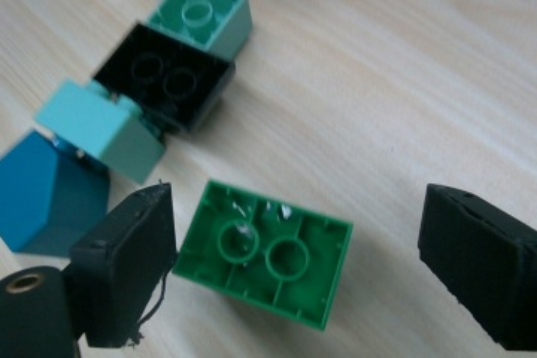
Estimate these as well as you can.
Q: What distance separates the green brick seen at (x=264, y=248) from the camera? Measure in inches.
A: Roughly 4 in from the viewpoint.
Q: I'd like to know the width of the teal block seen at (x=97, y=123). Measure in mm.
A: Close to 24 mm.
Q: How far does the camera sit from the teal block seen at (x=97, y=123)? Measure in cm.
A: Roughly 11 cm from the viewpoint.
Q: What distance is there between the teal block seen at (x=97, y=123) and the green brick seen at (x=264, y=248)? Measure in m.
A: Best guess: 0.07 m.
